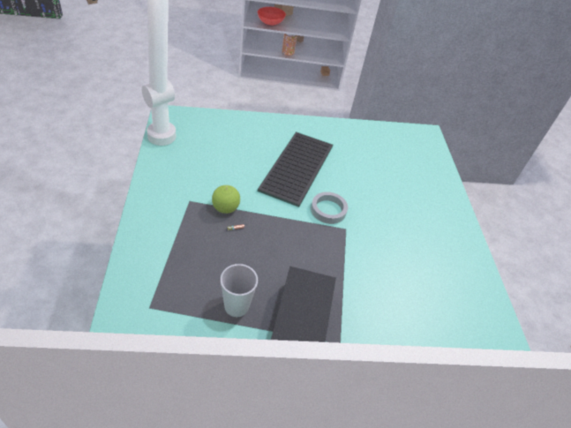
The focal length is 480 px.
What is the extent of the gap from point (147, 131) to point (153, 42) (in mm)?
312

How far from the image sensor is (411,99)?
81.94 inches

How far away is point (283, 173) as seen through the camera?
1.39 metres

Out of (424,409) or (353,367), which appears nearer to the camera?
(353,367)

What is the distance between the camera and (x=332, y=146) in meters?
1.51

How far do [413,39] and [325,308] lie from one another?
4.237ft

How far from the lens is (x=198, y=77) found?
2.83 meters

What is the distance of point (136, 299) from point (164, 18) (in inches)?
26.60

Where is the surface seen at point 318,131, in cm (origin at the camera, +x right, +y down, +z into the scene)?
(10.8, -27.5, 157.6)

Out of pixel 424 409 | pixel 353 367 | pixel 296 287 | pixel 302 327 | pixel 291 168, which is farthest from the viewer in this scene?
pixel 291 168

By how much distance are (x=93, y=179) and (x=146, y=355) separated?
1833mm

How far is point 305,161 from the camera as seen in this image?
4.727 feet

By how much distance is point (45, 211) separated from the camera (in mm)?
2004

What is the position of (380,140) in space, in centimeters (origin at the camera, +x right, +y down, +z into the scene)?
(31.4, -24.2, 158.1)

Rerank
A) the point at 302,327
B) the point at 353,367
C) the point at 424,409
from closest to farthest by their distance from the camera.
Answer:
the point at 353,367, the point at 424,409, the point at 302,327

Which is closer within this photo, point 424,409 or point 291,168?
point 424,409

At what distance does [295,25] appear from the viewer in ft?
8.90

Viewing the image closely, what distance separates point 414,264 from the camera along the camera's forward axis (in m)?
1.24

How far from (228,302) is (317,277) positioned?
0.685 ft

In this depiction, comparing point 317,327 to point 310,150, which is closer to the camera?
point 317,327

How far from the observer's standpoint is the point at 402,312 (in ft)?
3.74

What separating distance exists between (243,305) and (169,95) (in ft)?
2.16

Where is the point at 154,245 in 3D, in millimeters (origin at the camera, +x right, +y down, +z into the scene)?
(-327, 79, 1180)
